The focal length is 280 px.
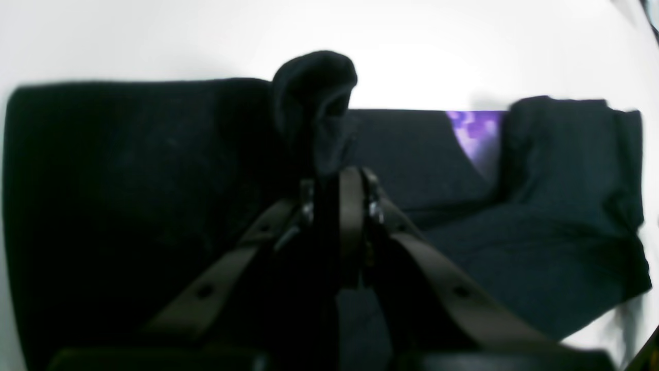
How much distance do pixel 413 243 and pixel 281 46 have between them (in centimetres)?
14.6

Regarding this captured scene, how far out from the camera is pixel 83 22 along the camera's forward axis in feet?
0.445

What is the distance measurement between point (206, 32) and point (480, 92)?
20.3 cm

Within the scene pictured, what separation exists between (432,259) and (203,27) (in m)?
0.168

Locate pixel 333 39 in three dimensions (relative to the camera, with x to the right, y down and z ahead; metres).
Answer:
(-0.001, -0.098, 0.184)

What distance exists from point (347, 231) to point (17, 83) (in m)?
0.164

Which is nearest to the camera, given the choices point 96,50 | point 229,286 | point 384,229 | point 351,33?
point 229,286

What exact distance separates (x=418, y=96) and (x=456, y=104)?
0.115 ft

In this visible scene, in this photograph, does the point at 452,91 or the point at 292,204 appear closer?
the point at 292,204

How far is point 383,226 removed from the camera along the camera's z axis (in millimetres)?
87

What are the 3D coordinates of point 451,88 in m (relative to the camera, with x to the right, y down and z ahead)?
(0.090, -0.077, 0.216)

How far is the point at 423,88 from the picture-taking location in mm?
207

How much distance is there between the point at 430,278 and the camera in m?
0.064

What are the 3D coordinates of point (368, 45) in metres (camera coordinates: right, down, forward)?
(0.023, -0.099, 0.193)

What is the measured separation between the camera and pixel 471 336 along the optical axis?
4.9 cm

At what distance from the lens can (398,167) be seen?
166 mm

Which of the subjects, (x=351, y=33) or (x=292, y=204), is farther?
(x=351, y=33)

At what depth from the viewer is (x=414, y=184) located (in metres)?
0.168

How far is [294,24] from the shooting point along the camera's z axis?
173mm

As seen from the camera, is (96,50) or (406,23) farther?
(406,23)

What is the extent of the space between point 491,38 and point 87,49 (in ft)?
0.934

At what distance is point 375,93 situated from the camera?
0.627 ft

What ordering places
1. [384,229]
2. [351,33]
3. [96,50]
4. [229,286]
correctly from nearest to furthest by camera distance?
[229,286] → [384,229] → [96,50] → [351,33]
